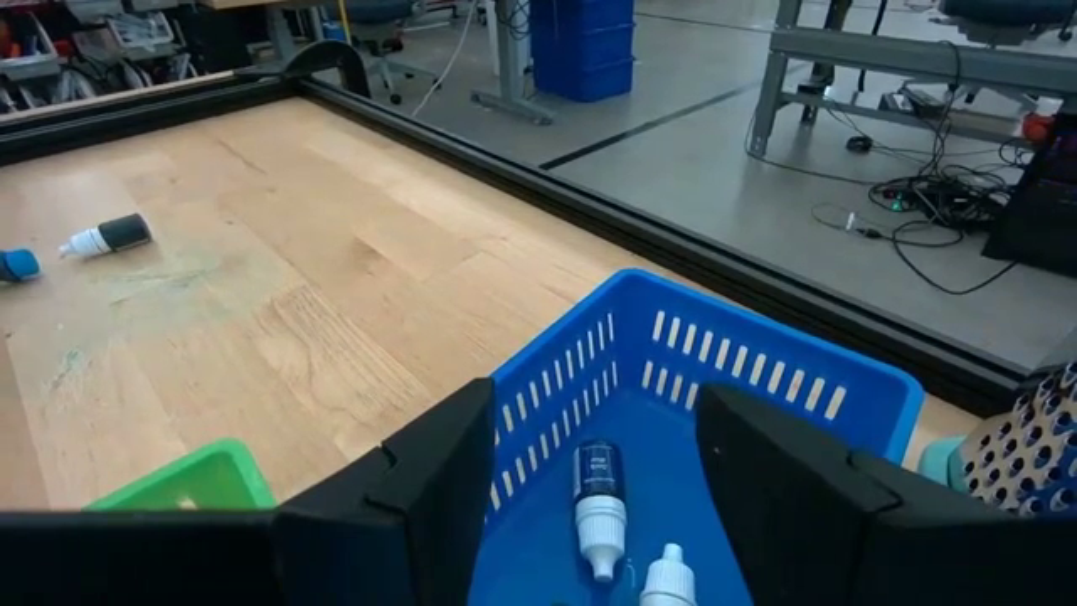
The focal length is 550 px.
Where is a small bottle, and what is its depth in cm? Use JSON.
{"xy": [596, 457], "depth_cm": 19.8}
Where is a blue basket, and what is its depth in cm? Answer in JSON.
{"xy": [603, 379], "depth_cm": 23.2}
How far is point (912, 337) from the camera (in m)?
0.249
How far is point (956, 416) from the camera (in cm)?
23.0
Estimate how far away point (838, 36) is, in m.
2.093
